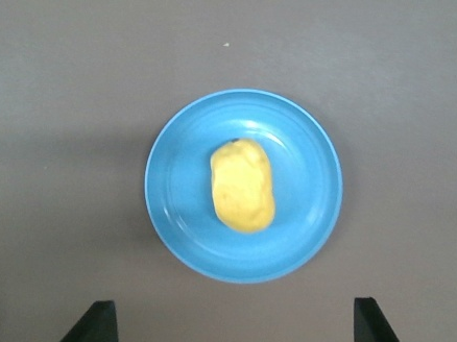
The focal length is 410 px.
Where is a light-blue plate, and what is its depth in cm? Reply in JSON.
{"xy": [307, 178], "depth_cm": 41.9}
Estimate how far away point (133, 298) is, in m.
0.443
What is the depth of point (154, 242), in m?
0.435
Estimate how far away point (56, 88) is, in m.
0.414
